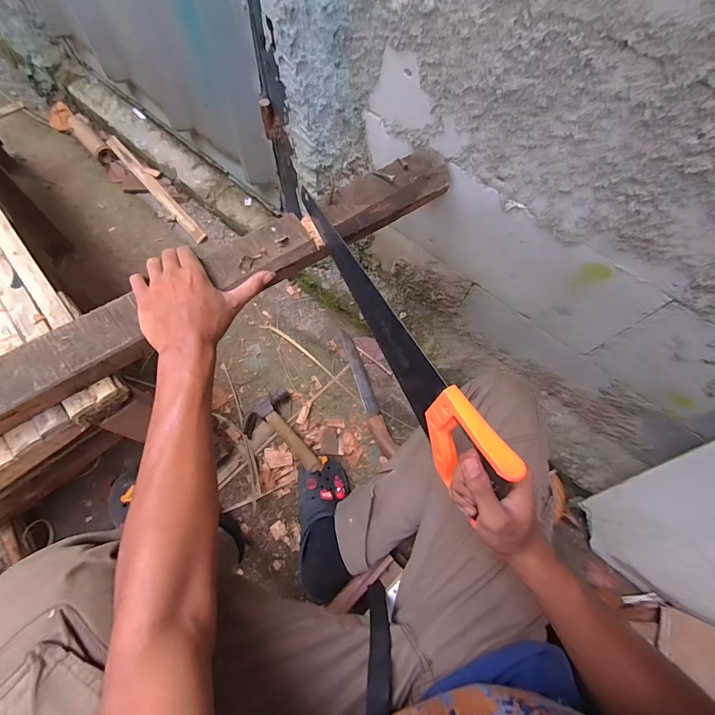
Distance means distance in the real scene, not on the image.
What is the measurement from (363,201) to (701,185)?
35.6 cm

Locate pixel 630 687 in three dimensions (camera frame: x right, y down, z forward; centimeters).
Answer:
(24.2, 29.2, 34.1)

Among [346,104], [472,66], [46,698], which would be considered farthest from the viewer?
[346,104]

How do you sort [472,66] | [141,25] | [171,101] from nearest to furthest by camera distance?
[472,66] < [141,25] < [171,101]

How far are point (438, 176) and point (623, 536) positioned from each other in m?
0.723

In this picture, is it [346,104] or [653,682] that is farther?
[346,104]

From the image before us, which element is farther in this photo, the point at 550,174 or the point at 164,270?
the point at 550,174

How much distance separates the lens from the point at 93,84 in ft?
3.741

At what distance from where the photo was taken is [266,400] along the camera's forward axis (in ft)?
2.781

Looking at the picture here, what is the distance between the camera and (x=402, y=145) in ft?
1.925

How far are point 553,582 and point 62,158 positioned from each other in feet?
5.015

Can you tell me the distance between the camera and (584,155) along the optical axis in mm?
423

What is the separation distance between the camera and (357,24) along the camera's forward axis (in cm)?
48.4

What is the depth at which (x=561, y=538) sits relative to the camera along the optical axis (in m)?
0.800

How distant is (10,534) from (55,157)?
40.85 inches

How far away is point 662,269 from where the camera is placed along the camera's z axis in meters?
0.457

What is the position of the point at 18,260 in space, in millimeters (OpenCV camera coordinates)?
(-432, -124, 491)

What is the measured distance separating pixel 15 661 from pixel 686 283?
70.8cm

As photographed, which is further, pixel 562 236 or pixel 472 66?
pixel 562 236

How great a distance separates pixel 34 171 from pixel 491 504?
1.465 meters

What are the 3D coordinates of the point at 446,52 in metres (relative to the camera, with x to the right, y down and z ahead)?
(0.102, -0.348, 0.439)

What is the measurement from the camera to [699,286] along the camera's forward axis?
1.454ft

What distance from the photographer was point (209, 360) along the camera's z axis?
1.338ft
